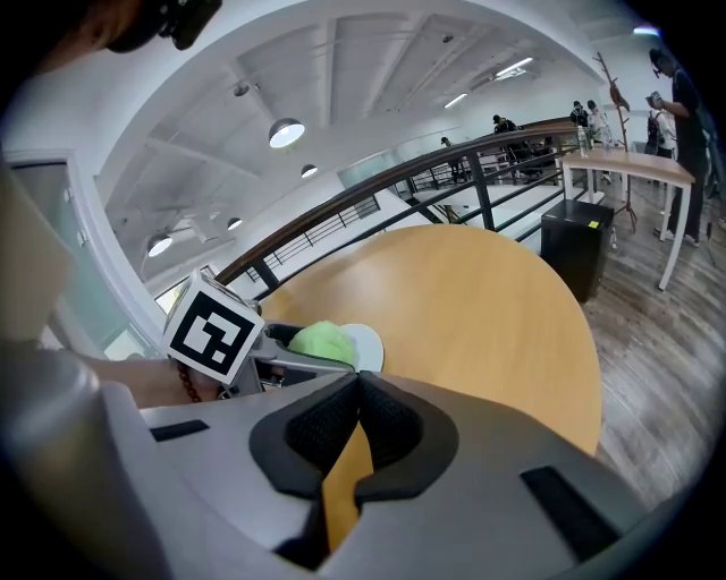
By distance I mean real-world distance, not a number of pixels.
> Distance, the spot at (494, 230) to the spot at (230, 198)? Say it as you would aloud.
Six hundred ninety-four centimetres
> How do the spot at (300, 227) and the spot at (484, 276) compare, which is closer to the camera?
The spot at (484, 276)
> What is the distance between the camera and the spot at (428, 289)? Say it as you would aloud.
Thirty centimetres
